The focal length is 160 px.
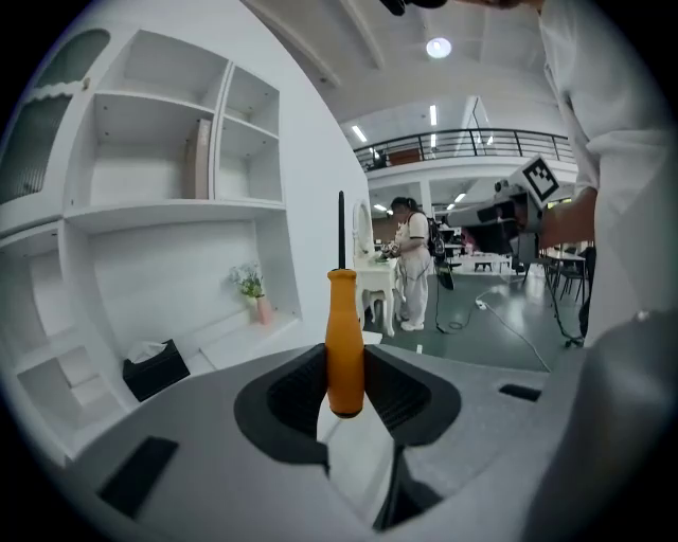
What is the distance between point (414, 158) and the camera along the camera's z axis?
3.308 metres

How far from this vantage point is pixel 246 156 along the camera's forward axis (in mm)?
597

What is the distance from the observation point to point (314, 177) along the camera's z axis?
1.123 m

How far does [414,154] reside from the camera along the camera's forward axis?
10.725 ft

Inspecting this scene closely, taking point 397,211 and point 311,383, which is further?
point 397,211

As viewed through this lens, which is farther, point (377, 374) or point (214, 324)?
point (214, 324)

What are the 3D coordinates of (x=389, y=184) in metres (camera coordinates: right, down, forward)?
(1.209, -2.117, 3.673)

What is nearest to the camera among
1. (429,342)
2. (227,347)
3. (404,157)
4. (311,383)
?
(311,383)

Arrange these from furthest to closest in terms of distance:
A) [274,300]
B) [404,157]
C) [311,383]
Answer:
[404,157] > [274,300] > [311,383]

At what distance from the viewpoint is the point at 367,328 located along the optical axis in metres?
1.865

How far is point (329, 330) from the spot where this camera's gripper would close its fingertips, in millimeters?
19

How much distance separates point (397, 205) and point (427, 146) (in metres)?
3.304

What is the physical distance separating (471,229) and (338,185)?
4.842 ft

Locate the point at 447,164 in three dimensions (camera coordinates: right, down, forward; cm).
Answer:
(247.7, -243.0, 293.2)

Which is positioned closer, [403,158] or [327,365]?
[327,365]

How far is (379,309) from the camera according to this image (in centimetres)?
193.4

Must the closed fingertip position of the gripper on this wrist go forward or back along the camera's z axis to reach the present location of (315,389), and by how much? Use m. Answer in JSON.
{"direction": "back", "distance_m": 0.024}

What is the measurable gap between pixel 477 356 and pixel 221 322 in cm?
200.6

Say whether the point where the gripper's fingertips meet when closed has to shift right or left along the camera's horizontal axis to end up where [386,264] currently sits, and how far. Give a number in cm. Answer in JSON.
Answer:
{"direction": "right", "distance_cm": 48.5}

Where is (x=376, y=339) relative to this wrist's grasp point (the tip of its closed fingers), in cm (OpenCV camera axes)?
(11.6, 19.7, 41.9)

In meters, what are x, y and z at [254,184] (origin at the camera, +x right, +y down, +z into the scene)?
(-0.406, -0.394, 0.646)

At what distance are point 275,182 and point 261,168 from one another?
0.447 feet

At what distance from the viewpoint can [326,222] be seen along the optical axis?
1294 millimetres

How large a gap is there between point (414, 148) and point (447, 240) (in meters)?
2.507

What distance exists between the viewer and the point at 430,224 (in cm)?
134.5

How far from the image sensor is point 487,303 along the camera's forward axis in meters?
1.996

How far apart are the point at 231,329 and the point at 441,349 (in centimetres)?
176.6
